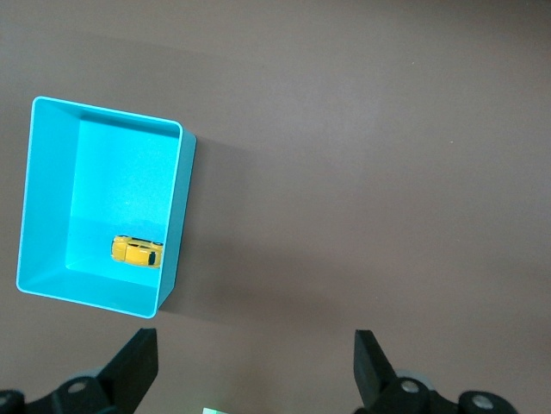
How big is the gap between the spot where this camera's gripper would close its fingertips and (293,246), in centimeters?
45.8

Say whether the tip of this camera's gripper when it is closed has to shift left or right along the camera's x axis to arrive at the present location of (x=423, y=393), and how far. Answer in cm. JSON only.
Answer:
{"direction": "right", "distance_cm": 5.5}

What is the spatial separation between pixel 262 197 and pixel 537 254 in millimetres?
507

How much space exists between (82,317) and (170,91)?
477 millimetres

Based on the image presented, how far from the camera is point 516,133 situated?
0.574 m

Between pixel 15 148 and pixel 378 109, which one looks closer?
pixel 378 109

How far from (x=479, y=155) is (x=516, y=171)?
7.1 cm

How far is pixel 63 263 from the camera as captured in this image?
25.24 inches

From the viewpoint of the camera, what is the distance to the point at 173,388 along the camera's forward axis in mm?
669

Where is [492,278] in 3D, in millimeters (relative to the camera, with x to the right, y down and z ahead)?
(393, 123, 605)

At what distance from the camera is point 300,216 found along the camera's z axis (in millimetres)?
614

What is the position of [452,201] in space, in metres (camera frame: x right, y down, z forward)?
(0.312, -0.017, 0.594)

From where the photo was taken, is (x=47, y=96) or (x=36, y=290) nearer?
(x=36, y=290)

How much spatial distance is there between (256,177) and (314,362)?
373 millimetres

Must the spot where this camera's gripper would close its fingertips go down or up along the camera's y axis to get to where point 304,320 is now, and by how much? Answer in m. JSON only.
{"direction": "down", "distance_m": 0.147}

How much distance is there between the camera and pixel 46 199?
22.33 inches

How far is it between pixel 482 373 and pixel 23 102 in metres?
1.004

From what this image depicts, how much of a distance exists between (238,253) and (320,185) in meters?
0.198

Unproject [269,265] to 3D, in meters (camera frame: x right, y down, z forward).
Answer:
(-0.017, 0.102, 0.628)

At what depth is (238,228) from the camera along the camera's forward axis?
0.624 metres

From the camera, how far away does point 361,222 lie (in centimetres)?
60.8

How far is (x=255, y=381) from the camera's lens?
0.657 meters

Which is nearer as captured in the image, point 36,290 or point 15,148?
point 36,290

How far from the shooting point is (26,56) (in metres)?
0.611

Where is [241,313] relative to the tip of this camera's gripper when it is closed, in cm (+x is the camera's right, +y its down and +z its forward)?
(-6.0, 13.5, 47.7)
